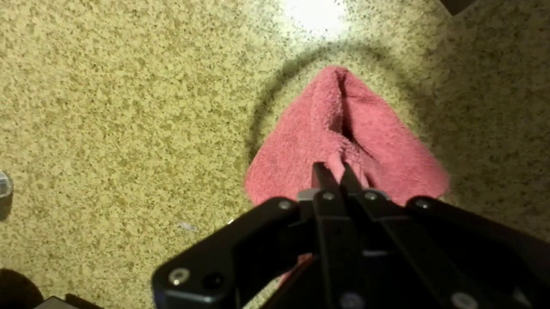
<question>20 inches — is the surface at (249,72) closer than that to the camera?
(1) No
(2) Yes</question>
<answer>(2) Yes</answer>
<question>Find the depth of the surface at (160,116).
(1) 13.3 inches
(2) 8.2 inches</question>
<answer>(1) 13.3 inches</answer>
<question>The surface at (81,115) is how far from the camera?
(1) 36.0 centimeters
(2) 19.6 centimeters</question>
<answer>(1) 36.0 centimeters</answer>
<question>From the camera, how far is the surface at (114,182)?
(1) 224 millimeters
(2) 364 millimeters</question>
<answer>(2) 364 millimeters</answer>
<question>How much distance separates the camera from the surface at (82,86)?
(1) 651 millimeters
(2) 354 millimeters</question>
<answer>(2) 354 millimeters</answer>
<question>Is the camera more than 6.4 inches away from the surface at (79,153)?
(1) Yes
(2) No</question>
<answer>(1) Yes</answer>
